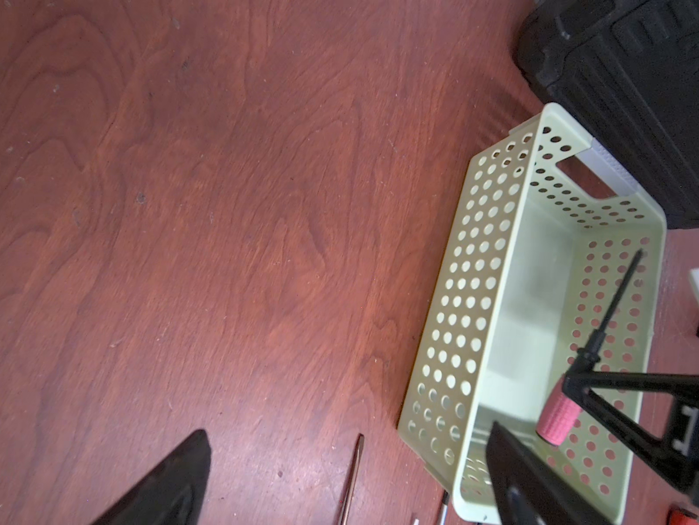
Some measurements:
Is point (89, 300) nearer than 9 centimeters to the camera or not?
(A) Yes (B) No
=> B
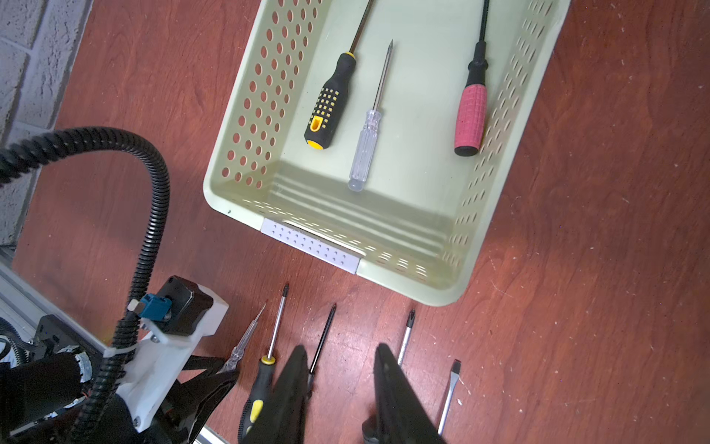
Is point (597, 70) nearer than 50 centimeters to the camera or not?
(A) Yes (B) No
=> A
